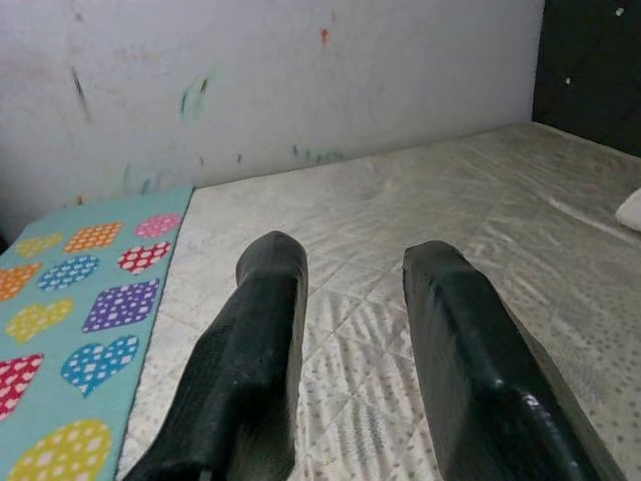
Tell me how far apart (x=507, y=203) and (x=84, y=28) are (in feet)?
3.74

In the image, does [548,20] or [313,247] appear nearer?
[313,247]

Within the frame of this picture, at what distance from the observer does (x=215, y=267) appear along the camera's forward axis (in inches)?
34.51

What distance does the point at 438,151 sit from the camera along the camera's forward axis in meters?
1.27

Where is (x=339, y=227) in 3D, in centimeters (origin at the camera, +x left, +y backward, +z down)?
(-4.1, -94.3, -1.8)

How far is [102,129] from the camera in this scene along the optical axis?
3.855 ft

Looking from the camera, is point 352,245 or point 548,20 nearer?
point 352,245

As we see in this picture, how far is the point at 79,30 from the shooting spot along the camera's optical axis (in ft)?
3.48

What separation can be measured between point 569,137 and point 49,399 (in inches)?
54.72

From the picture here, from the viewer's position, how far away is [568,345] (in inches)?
22.43

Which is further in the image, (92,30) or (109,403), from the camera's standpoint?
(92,30)

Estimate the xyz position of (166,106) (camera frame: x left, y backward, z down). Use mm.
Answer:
(444, -1178, -371)

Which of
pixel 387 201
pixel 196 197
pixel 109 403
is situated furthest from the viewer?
pixel 196 197

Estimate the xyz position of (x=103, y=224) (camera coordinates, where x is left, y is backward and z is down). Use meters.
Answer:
(0.589, -1.109, -0.029)

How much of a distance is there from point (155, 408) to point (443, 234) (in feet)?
2.02

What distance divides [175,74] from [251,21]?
257mm

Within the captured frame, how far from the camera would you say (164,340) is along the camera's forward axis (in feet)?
2.30

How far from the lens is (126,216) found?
3.730 ft

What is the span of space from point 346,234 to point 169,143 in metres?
0.66

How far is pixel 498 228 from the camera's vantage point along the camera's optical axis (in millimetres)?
851

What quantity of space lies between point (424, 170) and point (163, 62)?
78.1 cm

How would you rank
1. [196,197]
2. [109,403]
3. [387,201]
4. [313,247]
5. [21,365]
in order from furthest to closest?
[196,197]
[387,201]
[313,247]
[21,365]
[109,403]

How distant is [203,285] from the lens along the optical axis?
2.703 ft
